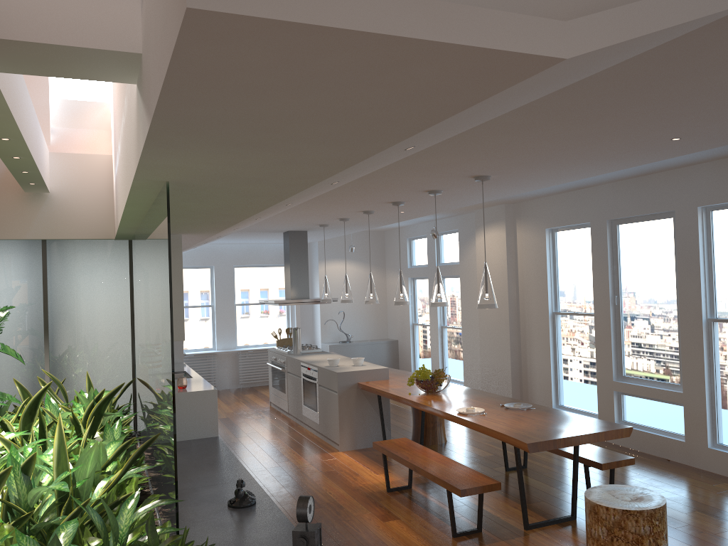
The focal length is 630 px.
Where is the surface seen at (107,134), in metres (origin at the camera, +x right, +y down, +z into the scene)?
(-2.56, -1.39, 6.29)

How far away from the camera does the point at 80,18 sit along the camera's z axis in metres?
2.12

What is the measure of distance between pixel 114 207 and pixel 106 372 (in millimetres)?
1607

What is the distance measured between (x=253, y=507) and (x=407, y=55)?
10.8 ft

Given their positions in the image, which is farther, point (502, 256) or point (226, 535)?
point (502, 256)

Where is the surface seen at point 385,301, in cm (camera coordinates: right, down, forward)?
(40, 52, 1162)

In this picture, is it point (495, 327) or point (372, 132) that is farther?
point (495, 327)

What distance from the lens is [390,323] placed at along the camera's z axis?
11515mm

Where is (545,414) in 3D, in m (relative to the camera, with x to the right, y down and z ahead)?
(1.39, 1.08, 4.81)

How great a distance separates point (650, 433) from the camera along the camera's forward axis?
6120 mm

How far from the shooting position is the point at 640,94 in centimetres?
272

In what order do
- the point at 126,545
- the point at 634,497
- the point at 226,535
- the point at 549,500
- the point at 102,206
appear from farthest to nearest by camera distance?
the point at 102,206, the point at 549,500, the point at 634,497, the point at 226,535, the point at 126,545

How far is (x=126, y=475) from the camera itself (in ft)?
10.7

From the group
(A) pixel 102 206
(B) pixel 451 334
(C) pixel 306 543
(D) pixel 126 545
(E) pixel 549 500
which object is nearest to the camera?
(C) pixel 306 543

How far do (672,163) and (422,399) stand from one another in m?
3.00

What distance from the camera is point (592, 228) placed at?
6772 mm

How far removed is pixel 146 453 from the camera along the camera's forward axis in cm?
484

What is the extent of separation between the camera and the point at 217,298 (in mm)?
10971

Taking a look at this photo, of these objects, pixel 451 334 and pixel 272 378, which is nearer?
pixel 272 378

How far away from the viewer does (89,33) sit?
2126 millimetres

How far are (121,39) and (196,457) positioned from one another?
12.6 ft

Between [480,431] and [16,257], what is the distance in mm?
4484

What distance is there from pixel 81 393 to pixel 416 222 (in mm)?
5982
